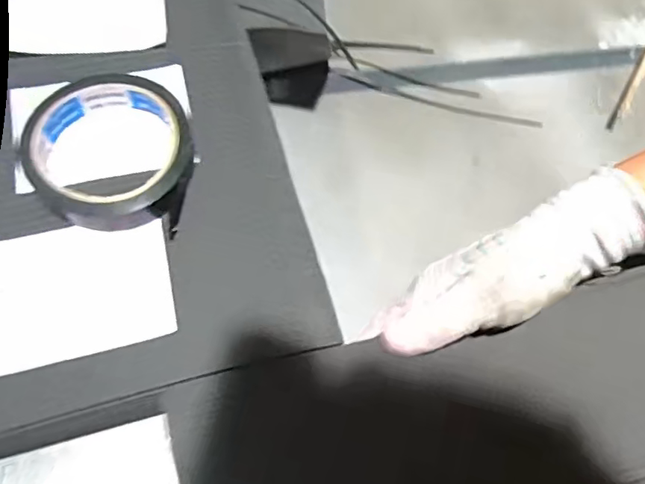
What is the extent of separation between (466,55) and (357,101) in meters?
0.31

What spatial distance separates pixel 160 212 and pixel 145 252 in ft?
0.08

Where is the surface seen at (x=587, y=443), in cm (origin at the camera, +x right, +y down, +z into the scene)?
(13.8, 10.5, 29.8)

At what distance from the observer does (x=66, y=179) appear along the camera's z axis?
0.38 meters

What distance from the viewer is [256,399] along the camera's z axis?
297mm

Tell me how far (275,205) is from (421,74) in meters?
1.21

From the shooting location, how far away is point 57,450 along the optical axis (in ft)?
1.10

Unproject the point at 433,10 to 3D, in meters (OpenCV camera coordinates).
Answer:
(0.337, -0.704, 1.737)

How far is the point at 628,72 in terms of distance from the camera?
1464 millimetres

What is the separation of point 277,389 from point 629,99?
1468 mm

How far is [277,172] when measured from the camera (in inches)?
14.14

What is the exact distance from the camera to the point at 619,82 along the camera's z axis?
1462 mm

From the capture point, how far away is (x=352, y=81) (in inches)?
56.39

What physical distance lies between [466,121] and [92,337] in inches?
50.24

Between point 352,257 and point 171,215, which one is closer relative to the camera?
point 171,215

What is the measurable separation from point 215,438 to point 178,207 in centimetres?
13.2

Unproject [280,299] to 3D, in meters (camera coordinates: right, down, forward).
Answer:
(-0.023, 0.032, 0.318)

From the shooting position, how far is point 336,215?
1346mm

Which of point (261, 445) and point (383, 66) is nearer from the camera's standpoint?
point (261, 445)

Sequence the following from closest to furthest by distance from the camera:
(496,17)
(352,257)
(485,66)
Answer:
1. (352,257)
2. (485,66)
3. (496,17)

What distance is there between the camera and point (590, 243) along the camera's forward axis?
0.956 ft

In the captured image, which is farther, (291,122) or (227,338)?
(291,122)

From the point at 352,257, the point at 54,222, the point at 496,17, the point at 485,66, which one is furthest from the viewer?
the point at 496,17
